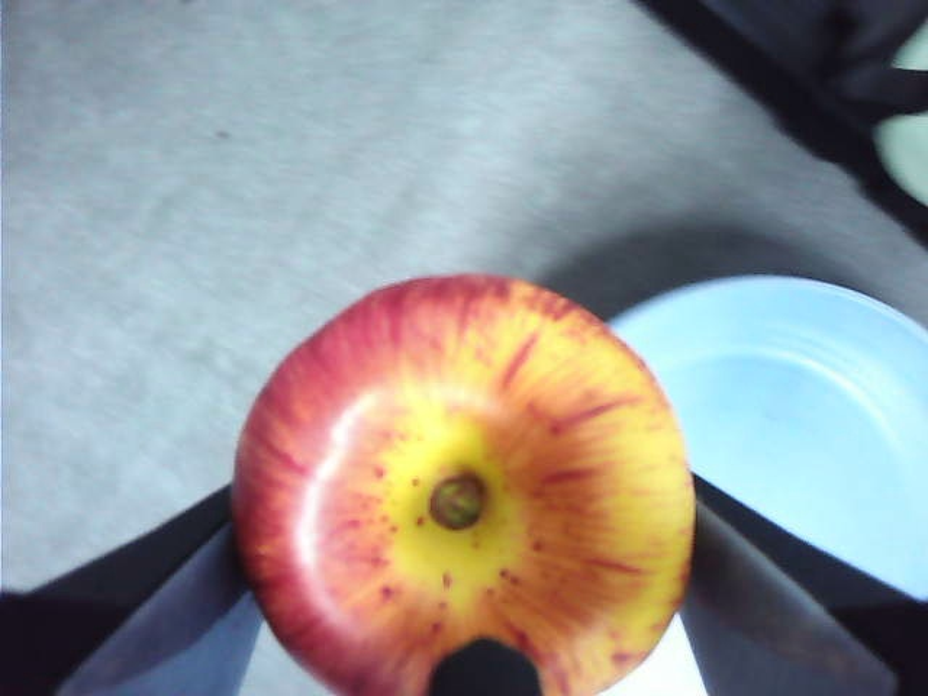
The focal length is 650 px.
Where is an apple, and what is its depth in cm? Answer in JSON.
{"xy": [461, 471], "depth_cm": 9.0}
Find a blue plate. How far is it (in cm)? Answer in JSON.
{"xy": [793, 377], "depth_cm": 24.5}
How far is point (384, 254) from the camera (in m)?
0.224
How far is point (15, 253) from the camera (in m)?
0.209
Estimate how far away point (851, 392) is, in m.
0.248
